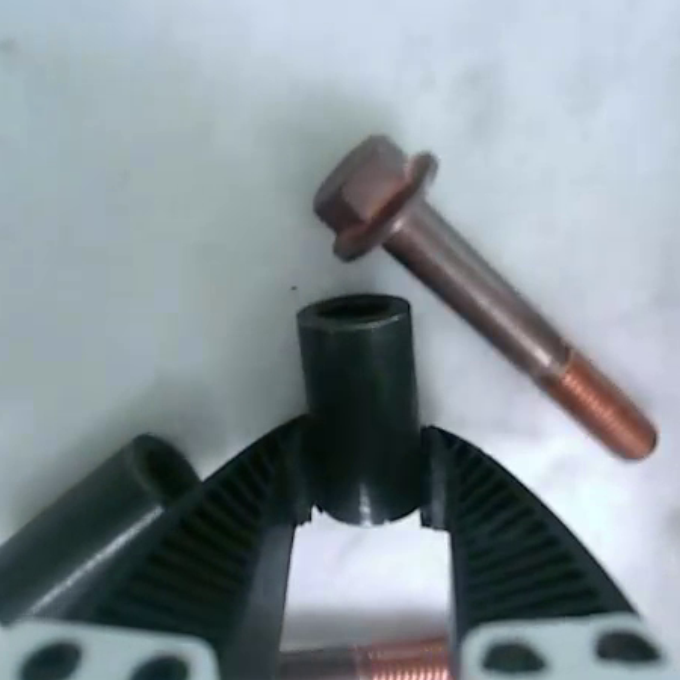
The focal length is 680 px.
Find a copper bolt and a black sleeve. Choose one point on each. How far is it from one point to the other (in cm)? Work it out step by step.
Copper bolt: at (485, 315), depth ≈ 11.5 cm
Black sleeve: at (358, 405), depth ≈ 10.8 cm
Gap in the image plane ≈ 2.6 cm
Depth gap = 11.5 − 10.8 = 0.7 cm
Total distance = √(gap in the image plane² + depth gap²) = √(2.6² + 0.7²) = 2.7 cm
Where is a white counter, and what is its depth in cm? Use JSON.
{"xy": [71, 201], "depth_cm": 10.5}
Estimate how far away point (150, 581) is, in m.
0.086
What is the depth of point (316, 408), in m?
0.111
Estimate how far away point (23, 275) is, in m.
0.107
